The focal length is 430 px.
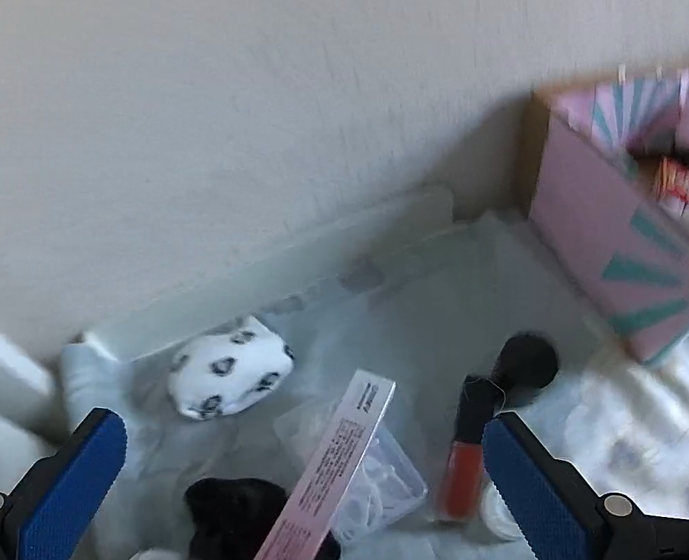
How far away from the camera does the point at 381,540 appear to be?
23.0 cm

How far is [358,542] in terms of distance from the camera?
23.0 cm

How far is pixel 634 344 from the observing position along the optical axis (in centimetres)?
25.2

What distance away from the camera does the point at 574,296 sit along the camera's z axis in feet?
0.963

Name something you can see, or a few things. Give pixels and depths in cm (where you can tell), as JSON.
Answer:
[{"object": "black jar", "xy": [527, 364], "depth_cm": 23.3}, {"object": "pink-and-teal cardboard box", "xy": [652, 201]}, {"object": "white black-patterned sock ball", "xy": [228, 368], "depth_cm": 26.7}, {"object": "black cap", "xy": [478, 409]}, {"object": "black cloth", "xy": [228, 524]}, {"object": "long pink box", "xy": [316, 486]}]

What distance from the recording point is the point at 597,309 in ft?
0.923

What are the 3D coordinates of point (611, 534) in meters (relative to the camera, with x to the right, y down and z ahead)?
(0.052, 0.046, 0.058)

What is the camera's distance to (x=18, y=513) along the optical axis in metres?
0.053

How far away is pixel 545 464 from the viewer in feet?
0.269

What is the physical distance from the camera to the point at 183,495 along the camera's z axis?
0.236 metres
